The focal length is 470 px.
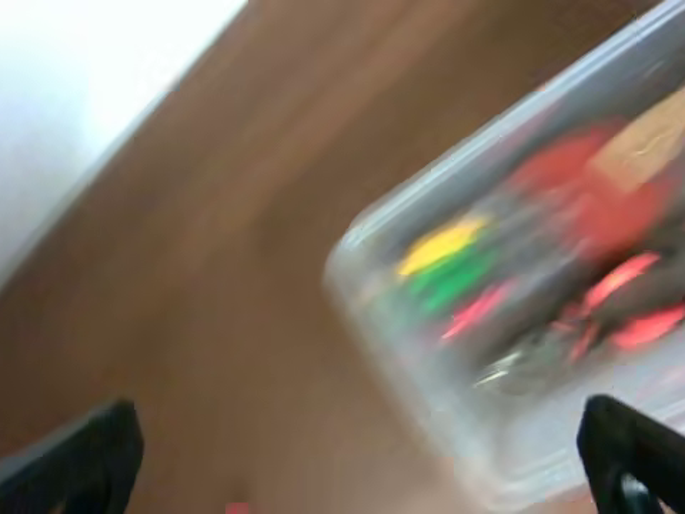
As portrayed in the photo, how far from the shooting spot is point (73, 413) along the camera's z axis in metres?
0.505

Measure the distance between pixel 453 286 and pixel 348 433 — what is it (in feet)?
0.512

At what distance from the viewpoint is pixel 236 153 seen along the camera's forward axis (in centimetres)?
41.6

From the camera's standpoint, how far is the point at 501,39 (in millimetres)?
332

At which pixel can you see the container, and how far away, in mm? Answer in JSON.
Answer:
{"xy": [477, 430], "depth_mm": 357}

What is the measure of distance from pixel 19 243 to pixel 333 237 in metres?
0.369

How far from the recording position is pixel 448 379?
1.183 feet

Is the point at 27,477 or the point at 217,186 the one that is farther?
the point at 217,186

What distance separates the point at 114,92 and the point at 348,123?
0.218 metres

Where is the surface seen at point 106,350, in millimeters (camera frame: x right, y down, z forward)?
(-241, 96, 483)

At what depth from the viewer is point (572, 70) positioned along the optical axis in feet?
1.019

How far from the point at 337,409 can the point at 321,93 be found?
265 mm

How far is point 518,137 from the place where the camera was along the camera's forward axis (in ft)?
1.064

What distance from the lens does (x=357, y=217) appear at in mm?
379

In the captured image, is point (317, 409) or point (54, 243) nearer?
point (317, 409)

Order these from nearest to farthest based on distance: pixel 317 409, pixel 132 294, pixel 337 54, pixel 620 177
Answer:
pixel 620 177 → pixel 337 54 → pixel 317 409 → pixel 132 294

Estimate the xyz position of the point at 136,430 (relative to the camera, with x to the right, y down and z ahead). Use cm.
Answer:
(-4.2, 3.6, 9.7)

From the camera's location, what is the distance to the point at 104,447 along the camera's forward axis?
3.32 inches
